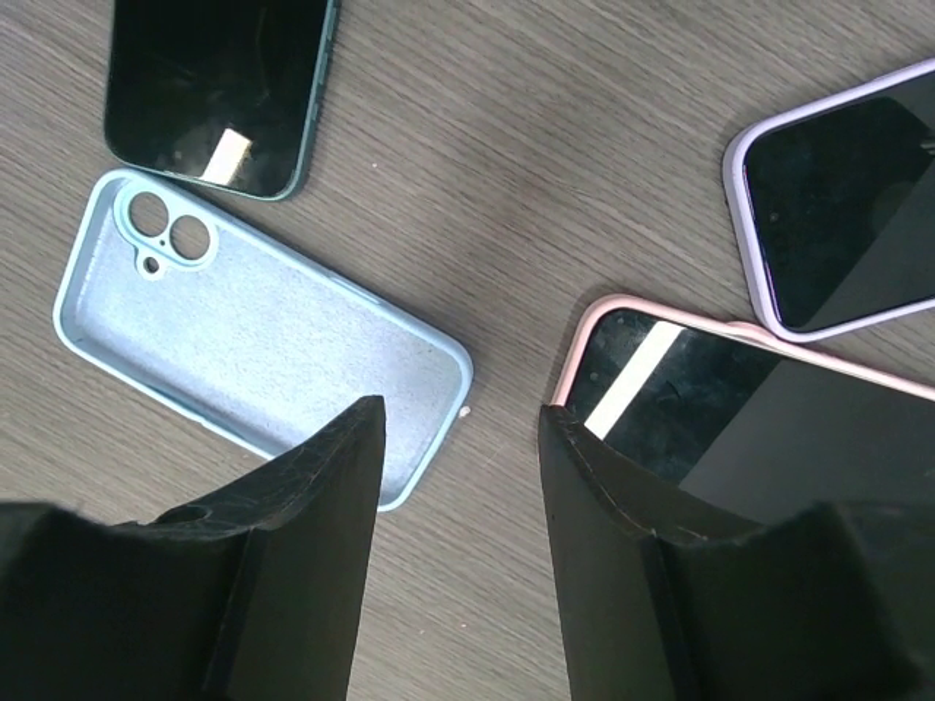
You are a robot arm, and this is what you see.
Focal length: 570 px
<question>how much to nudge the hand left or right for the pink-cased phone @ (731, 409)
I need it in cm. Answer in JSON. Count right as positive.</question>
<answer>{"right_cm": 9.4}</answer>
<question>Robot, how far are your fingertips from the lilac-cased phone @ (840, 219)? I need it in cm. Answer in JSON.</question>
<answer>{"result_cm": 14.0}</answer>
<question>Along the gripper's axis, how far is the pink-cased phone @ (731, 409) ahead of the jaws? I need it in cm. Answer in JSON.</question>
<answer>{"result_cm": 3.0}</answer>
